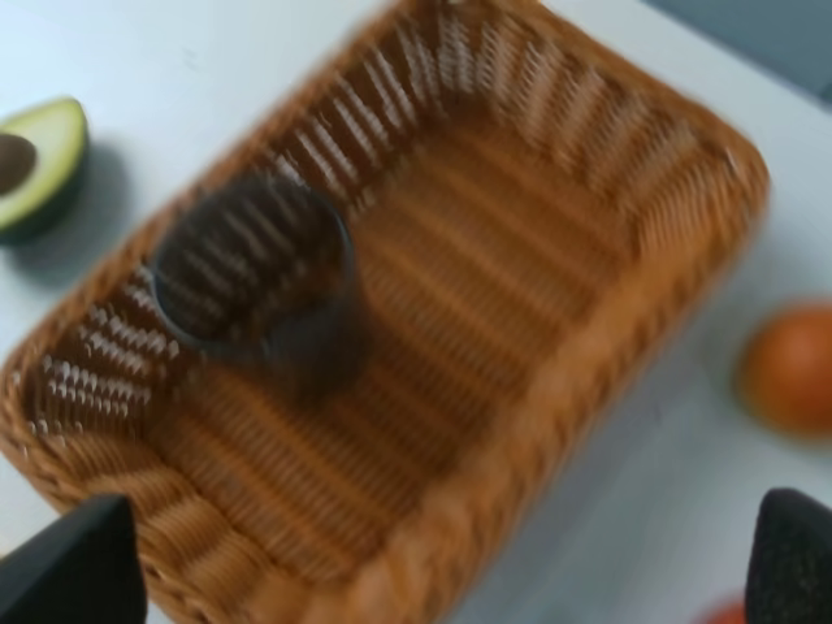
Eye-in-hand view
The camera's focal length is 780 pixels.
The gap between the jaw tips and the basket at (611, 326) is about 21.1 cm.
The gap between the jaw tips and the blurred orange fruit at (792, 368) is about 25.3 cm.
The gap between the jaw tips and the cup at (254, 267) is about 26.7 cm.
